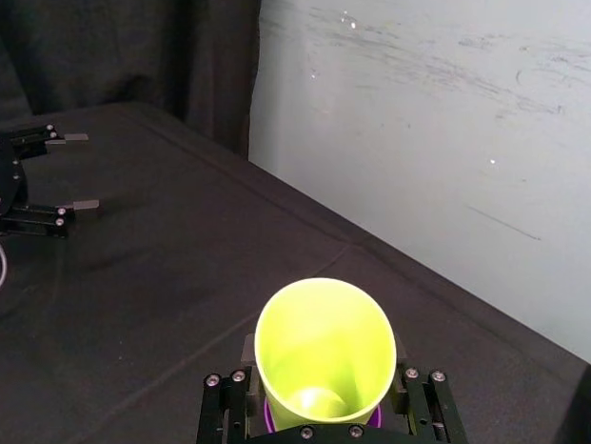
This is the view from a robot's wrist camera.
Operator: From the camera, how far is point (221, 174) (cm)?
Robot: Depth: 55.7cm.
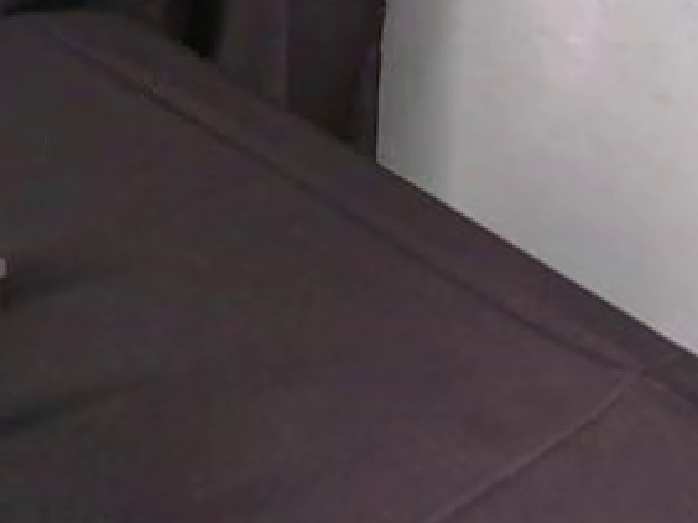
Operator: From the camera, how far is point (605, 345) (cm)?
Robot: Depth: 46.2cm.
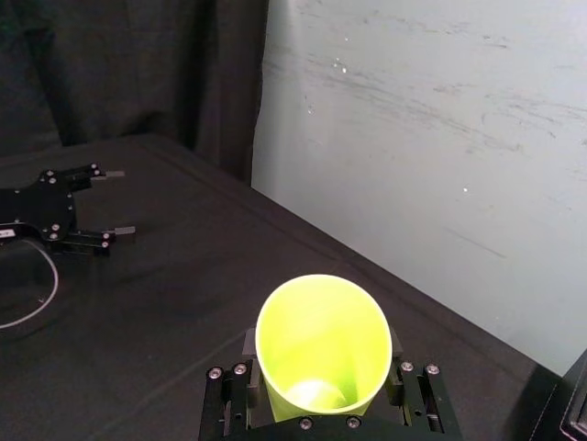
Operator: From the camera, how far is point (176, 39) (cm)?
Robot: Depth: 72.3cm.
